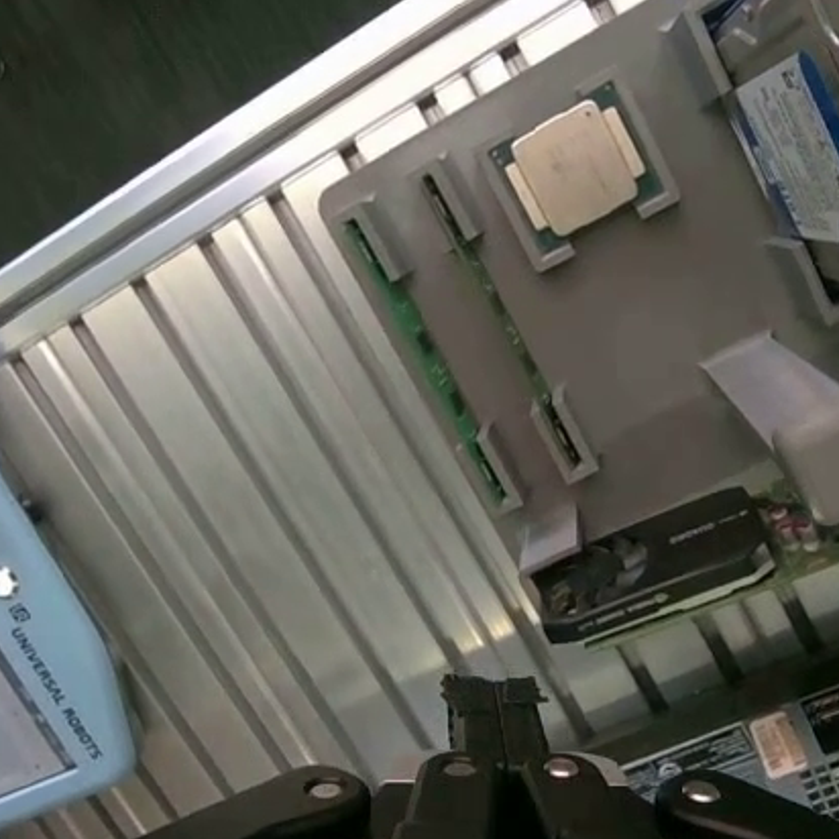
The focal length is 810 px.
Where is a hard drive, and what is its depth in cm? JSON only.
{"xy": [821, 131], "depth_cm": 22.5}
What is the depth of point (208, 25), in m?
1.149
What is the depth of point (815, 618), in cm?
37.4
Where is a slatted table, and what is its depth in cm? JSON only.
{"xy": [251, 455], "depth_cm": 39.2}
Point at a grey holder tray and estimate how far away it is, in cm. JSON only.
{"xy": [677, 316], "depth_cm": 34.0}
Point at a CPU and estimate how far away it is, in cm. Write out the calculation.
Location: (579, 168)
Edges: (549, 118), (601, 217)
Apparent span = sqrt((601 - 549)**2 + (217 - 118)**2) = 112 px
Actual span ~ 4.4 cm
Depth = focal length * actual span / apparent span = 810 * 4.4 / 112 = 31.8 cm
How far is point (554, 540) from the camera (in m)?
0.348
